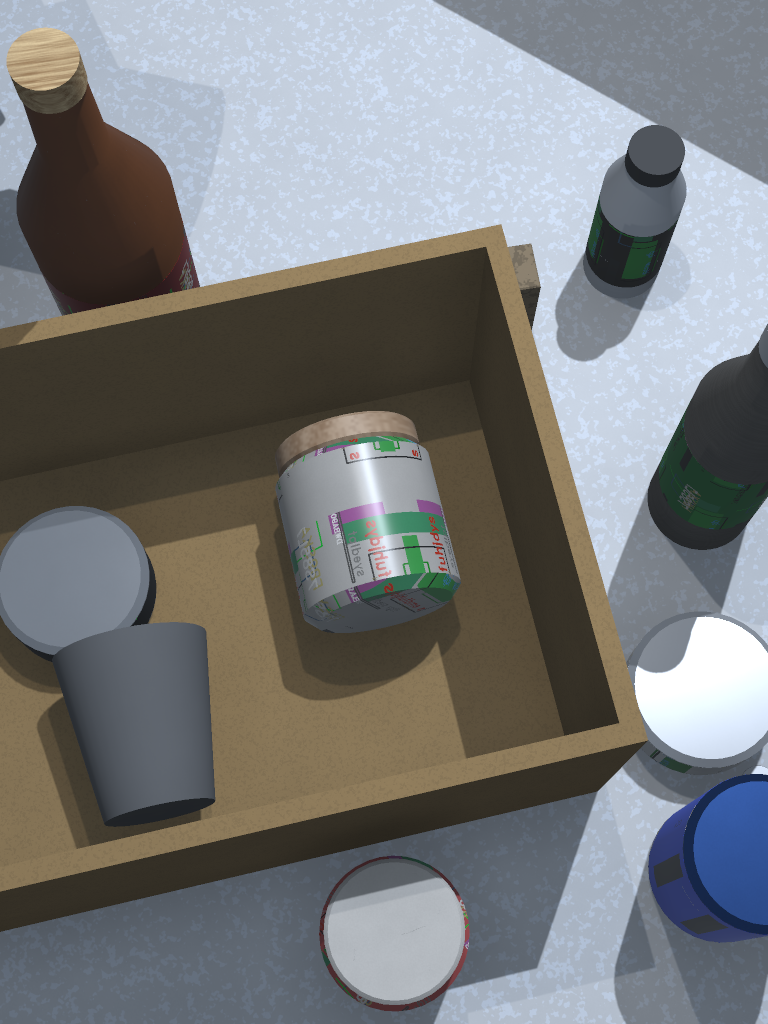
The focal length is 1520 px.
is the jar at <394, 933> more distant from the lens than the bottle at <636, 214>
no
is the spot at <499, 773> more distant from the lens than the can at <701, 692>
no
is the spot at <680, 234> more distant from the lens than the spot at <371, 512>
yes
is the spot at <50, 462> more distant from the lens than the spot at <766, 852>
yes
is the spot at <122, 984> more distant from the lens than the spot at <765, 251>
no
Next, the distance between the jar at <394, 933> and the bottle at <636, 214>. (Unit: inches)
approx. 15.8 inches
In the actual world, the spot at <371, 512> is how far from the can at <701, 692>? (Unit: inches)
approx. 7.9 inches
